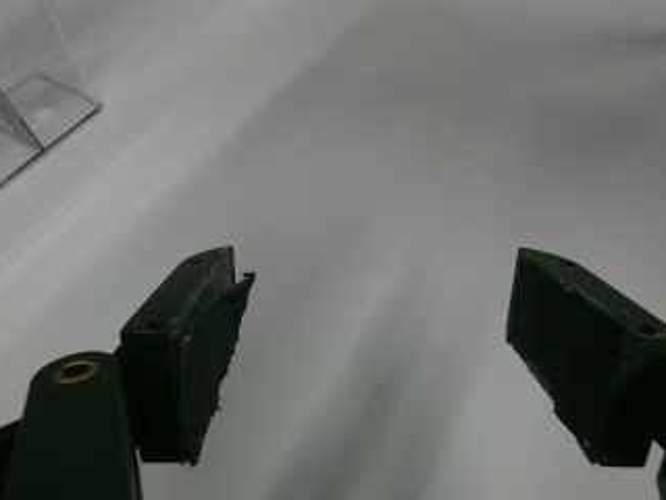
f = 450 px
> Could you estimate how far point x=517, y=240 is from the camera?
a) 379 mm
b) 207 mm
b)
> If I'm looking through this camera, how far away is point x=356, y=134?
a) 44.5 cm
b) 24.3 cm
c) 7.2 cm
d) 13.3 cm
b)
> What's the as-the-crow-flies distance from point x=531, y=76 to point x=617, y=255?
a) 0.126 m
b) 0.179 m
a)
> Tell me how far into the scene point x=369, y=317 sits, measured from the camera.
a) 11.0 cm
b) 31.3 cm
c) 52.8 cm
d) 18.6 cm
d)
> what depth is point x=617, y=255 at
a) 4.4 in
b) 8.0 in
b)
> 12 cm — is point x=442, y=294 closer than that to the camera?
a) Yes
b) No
b)
